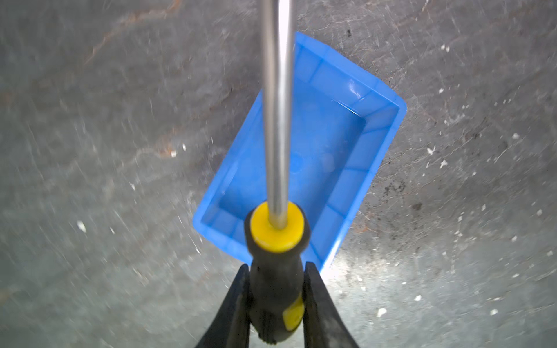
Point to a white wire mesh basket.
I can't spot any white wire mesh basket.
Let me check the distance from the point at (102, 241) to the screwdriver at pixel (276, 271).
Somewhere around 272mm.
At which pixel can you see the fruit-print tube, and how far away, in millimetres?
I don't see a fruit-print tube.
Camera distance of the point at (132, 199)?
Close to 231mm.
